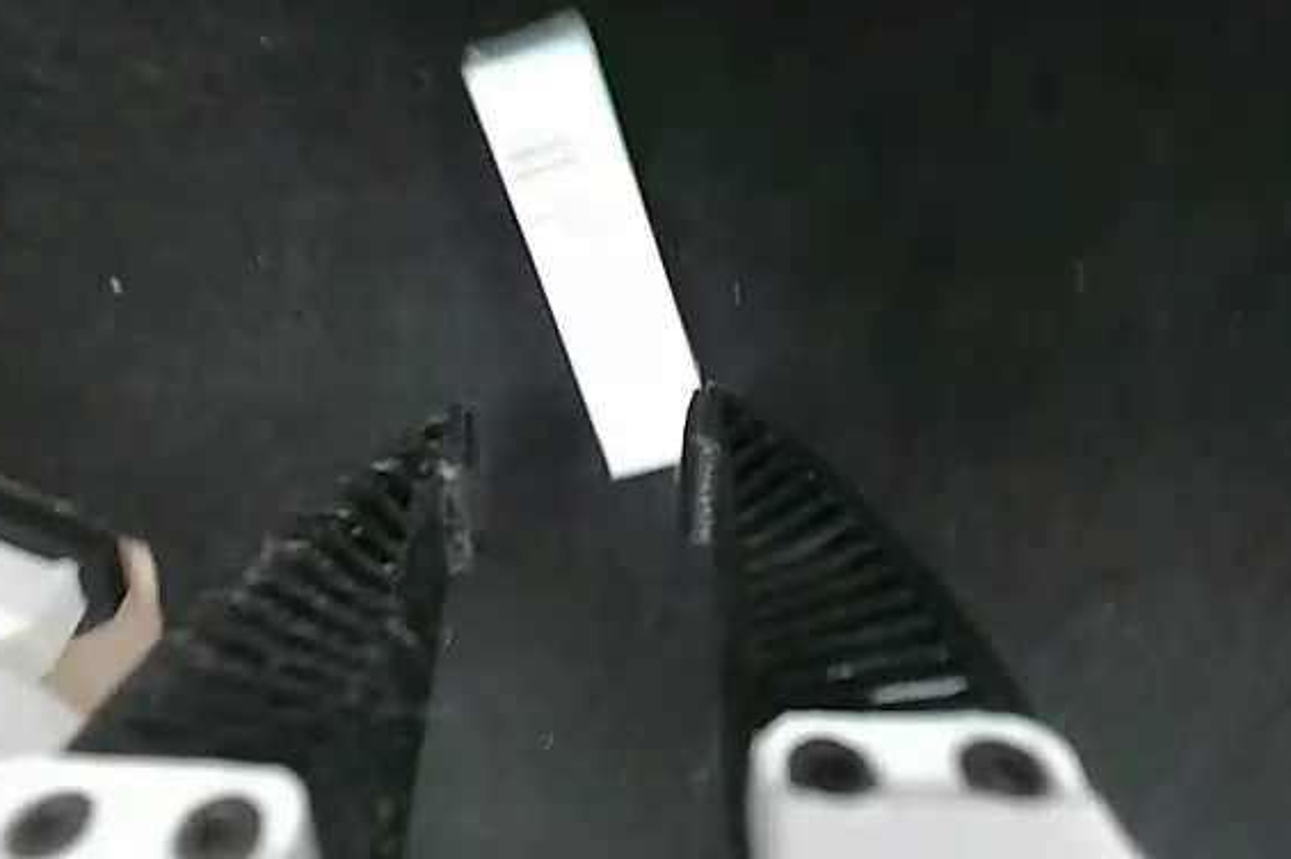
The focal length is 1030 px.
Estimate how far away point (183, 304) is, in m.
0.146
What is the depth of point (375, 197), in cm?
14.1
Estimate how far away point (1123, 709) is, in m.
0.183
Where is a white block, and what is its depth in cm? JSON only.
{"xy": [579, 231], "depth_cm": 14.1}
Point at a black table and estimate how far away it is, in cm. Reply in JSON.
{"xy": [135, 62], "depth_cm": 13.3}
